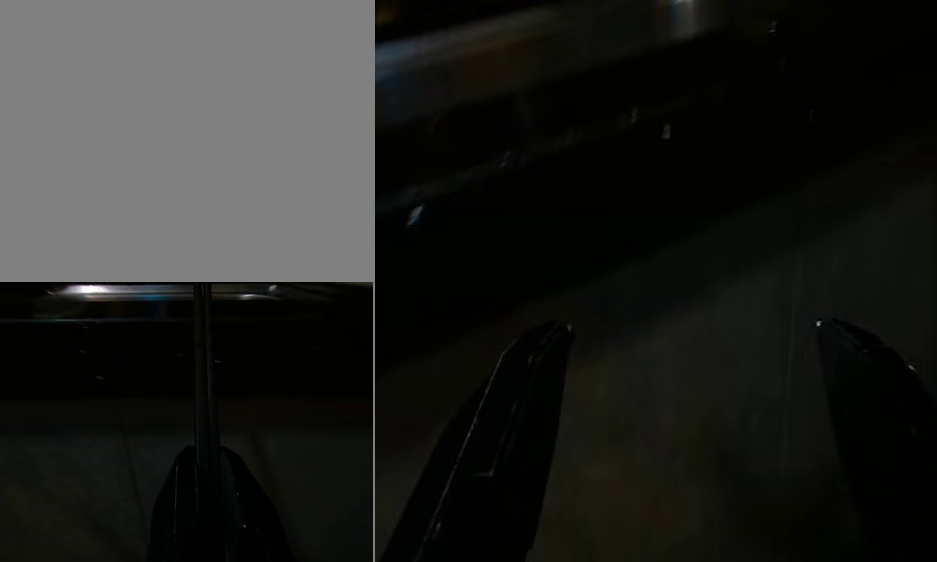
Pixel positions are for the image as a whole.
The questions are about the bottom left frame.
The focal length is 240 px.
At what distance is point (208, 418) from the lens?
98mm

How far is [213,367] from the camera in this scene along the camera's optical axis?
0.346 ft

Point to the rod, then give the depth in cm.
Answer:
(203,369), 10.5 cm

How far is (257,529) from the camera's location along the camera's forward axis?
0.063 metres

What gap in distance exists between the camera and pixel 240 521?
6.4cm

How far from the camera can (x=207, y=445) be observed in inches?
3.65

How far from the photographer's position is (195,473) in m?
0.081

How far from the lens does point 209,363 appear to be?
4.14 inches

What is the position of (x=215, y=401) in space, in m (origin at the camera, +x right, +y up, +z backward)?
(0.013, 0.008, -0.101)

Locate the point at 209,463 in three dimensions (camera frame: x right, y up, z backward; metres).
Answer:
(0.009, -0.017, -0.089)

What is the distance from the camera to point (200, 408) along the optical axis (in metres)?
0.099
